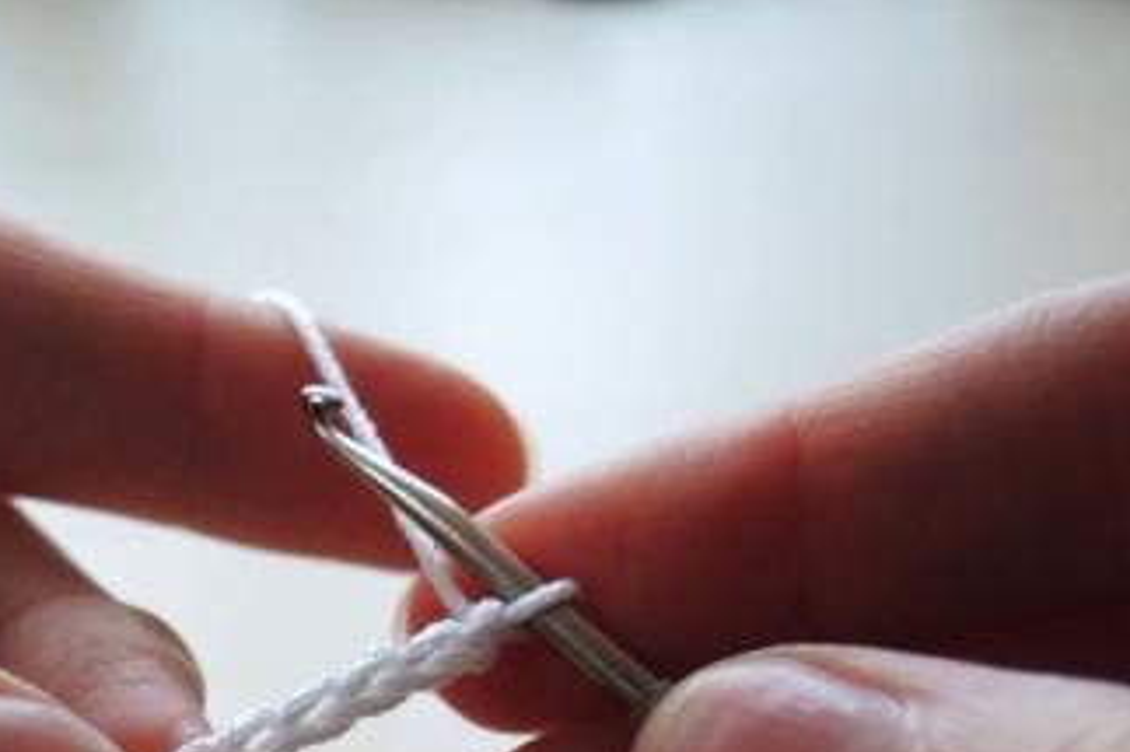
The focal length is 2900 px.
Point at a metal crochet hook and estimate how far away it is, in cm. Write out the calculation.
Pixel: (484, 557)
Edge pixels: (302, 396), (652, 704)
Apparent size = sqrt((652 - 302)^2 + (704 - 396)^2) = 466 px
Actual size: about 2.8 cm
Distance from the camera = focal length * actual size / apparent size = 2900 * 2.8 / 466 = 17.4 cm
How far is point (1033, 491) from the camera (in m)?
0.185
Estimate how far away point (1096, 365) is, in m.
0.183
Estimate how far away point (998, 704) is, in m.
0.154
